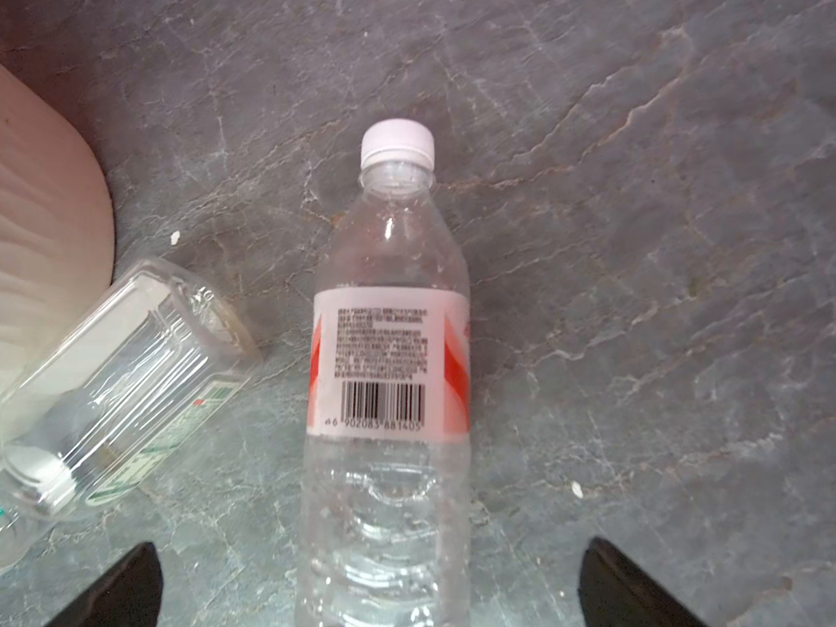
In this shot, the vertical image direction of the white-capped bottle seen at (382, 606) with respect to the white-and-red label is down.
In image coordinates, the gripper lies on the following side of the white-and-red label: left.
